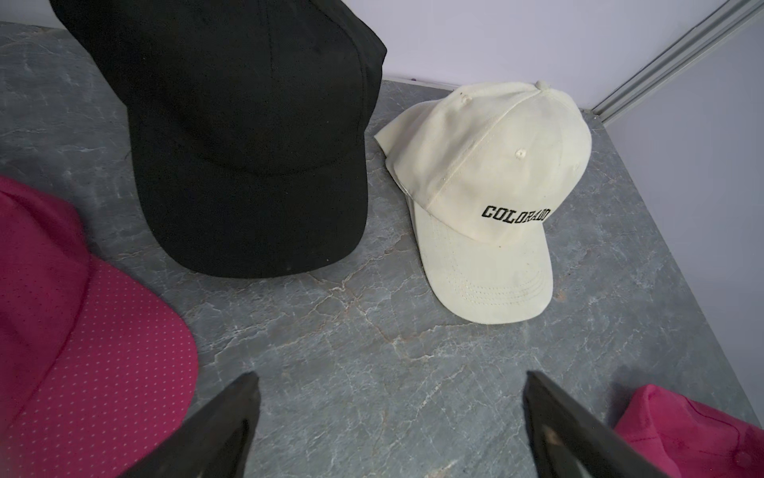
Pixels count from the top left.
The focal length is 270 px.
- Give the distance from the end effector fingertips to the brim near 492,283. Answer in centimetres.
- approx. 21.4 centimetres
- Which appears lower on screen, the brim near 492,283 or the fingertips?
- the fingertips
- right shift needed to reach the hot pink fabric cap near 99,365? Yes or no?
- no
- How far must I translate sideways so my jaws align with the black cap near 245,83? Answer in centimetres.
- left by 8.5 centimetres
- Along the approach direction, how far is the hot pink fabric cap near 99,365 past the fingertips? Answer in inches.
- approx. 2.1 inches
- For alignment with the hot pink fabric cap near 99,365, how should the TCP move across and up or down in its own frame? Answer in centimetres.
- left by 17.9 centimetres, down by 5.6 centimetres
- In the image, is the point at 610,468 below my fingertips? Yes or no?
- yes
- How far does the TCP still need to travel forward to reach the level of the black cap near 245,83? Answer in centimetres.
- approx. 12.3 centimetres
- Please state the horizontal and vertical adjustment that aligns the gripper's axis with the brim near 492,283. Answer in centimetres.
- right by 11.1 centimetres, down by 7.9 centimetres
